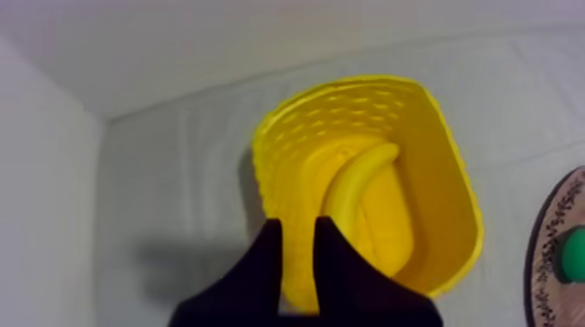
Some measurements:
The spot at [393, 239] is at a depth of 0.399 meters.
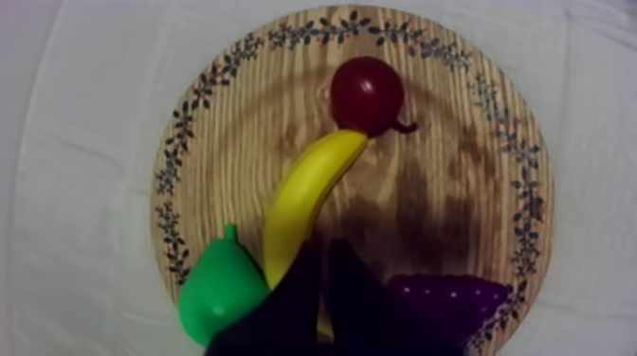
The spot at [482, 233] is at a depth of 0.252 meters.
